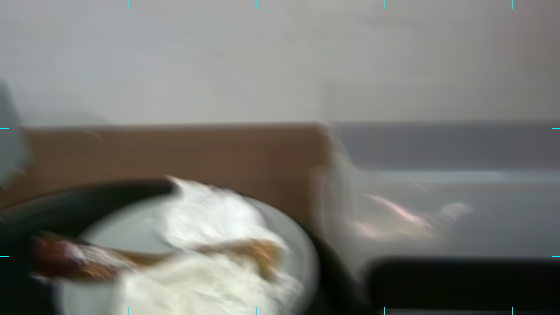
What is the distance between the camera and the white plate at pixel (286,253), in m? 0.372 m
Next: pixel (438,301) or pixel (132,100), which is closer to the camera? pixel (438,301)
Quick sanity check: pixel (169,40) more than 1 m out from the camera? no
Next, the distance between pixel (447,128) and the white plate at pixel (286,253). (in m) 0.292 m
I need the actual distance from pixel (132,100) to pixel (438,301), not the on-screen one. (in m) 0.461 m
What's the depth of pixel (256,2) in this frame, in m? 0.559 m
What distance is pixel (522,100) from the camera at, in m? 0.553 m
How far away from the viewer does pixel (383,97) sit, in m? 0.585 m
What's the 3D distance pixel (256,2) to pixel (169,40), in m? 0.119 m
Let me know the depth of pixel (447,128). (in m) 0.564 m
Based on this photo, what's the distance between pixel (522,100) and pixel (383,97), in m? 0.153 m
